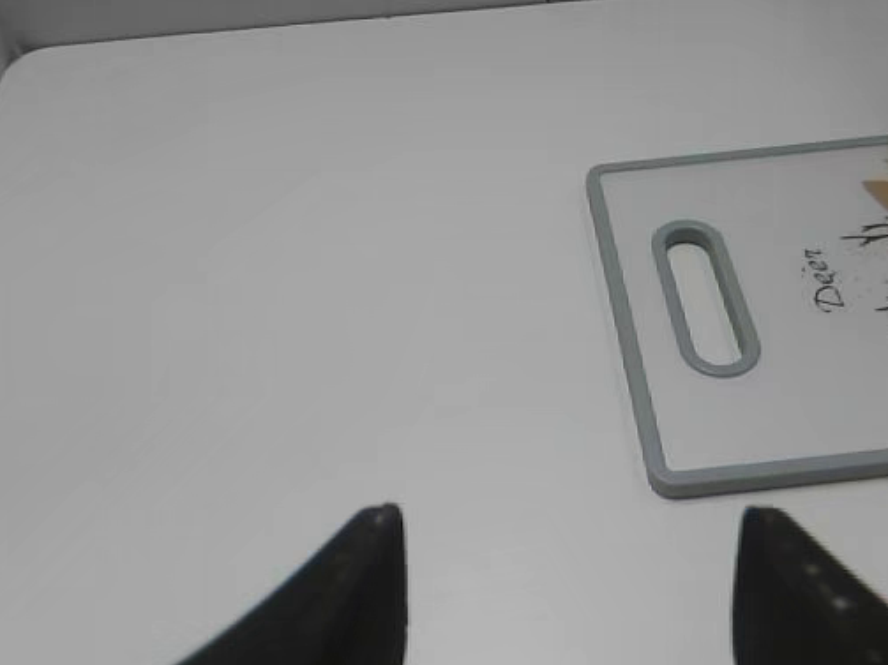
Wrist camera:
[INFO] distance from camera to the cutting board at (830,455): 388 millimetres
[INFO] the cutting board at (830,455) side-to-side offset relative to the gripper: right: 120 millimetres
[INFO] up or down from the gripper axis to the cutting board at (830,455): down
